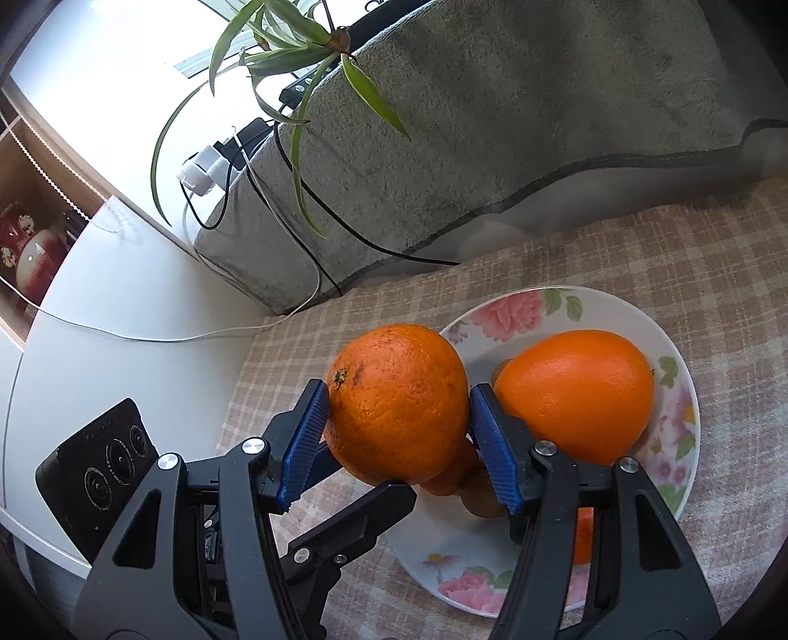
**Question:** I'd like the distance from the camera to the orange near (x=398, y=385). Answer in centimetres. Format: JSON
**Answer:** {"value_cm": 10.6}

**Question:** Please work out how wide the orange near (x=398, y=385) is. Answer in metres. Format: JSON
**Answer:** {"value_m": 0.054}

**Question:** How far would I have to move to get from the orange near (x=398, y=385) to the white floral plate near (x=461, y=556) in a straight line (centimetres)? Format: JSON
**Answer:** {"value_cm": 10.6}

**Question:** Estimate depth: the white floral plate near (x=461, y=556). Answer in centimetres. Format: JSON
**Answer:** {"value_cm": 11.6}

